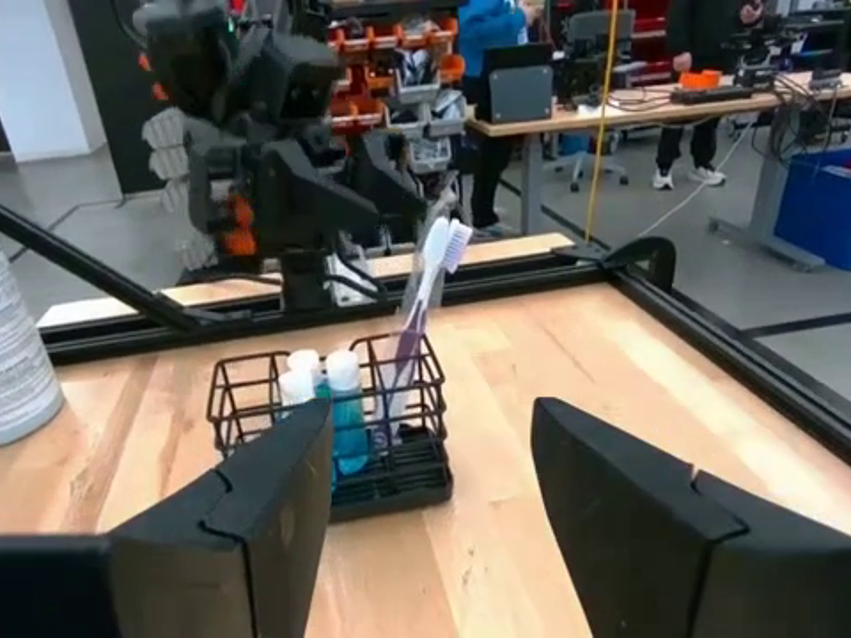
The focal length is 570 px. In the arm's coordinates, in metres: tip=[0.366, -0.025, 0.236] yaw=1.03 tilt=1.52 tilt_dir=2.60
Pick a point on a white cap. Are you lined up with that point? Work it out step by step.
White cap: at (341, 360)
Where the gripper would land, going straight down: below the picture
Offset right in the picture ≈ -0.047 m
Offset up in the picture ≈ 0.254 m
Picture right, in the arm's axes = (cos(yaw), sin(yaw)) = (cos(1.03), sin(1.03)) = (0.515, 0.857)
Picture up, in the arm's axes = (-sin(yaw), cos(yaw)) = (-0.857, 0.515)
Move = offset right × picture right + offset up × picture up = -0.047 × (0.515, 0.857) + 0.254 × (-0.857, 0.515) = (-0.242, 0.091) m
New position = tip + move = (0.366, -0.025) + (-0.242, 0.091) = (0.124, 0.066) m
Length of the move = √((-0.242)² + 0.091²) = 0.259 m
Lined up (within 0.02 m)? 0.259 ≥ 0.02, so no
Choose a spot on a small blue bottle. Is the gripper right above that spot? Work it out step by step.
Small blue bottle: at (351, 443)
Where the gripper would land, going straight down: below the picture
Offset right in the picture ≈ -0.045 m
Offset up in the picture ≈ 0.233 m
Picture right, in the arm's axes = (cos(yaw), sin(yaw)) = (cos(1.03), sin(1.03)) = (0.515, 0.857)
Picture up, in the arm's axes = (-sin(yaw), cos(yaw)) = (-0.857, 0.515)
Move = offset right × picture right + offset up × picture up = -0.045 × (0.515, 0.857) + 0.233 × (-0.857, 0.515) = (-0.223, 0.081) m
New position = tip + move = (0.366, -0.025) + (-0.223, 0.081) = (0.143, 0.056) m
Length of the move = √((-0.223)² + 0.081²) = 0.237 m
Lined up (within 0.02 m)? 0.237 ≥ 0.02, so no
